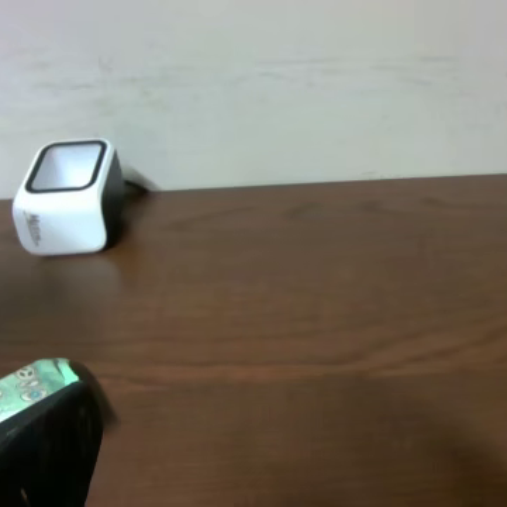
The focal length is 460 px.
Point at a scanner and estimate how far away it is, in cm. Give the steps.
Pixel: (69, 178)
Edge pixels: (16, 197), (124, 197)
Size in pixels = 124 - 16 = 108 px
Actual size ≈ 10.5 cm
Depth = focal length * actual size / size in pixels = 460 * 10.5 / 108 = 44.7 cm
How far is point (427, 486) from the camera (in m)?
0.243
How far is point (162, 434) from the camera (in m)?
0.278
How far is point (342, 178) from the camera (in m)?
0.592
